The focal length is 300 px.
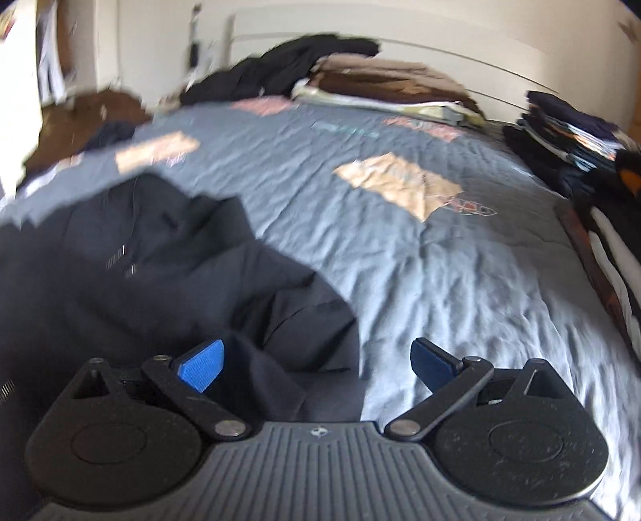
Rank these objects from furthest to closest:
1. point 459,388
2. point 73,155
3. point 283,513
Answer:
1. point 73,155
2. point 459,388
3. point 283,513

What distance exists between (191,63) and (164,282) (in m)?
1.777

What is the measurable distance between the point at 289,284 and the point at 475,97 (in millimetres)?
1349

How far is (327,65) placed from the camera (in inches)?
33.45

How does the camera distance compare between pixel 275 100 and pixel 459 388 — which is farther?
pixel 275 100

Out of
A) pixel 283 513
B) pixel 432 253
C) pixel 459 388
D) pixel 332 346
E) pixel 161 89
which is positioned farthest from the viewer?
pixel 161 89

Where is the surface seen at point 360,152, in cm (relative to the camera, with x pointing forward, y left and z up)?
(54.8, -8.3, 23.2)

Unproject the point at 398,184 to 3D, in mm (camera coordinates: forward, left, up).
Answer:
(444, -125, 136)

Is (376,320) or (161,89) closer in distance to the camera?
(376,320)

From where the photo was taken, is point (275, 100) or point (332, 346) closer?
point (332, 346)

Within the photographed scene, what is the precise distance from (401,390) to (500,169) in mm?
617

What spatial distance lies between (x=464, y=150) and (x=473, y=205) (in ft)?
1.106

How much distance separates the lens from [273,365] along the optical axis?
160 mm

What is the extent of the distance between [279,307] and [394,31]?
1.388 meters

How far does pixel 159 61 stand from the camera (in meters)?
1.381

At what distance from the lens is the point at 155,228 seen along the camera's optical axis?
0.293m

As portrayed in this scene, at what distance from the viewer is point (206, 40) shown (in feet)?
4.118

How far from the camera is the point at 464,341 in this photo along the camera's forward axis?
8.73 inches

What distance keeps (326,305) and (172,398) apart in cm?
14.8

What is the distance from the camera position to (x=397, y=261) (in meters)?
0.296

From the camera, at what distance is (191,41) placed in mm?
1266

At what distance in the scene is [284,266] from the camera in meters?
0.238

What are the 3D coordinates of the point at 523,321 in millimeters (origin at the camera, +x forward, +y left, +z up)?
(233, -195, -48)
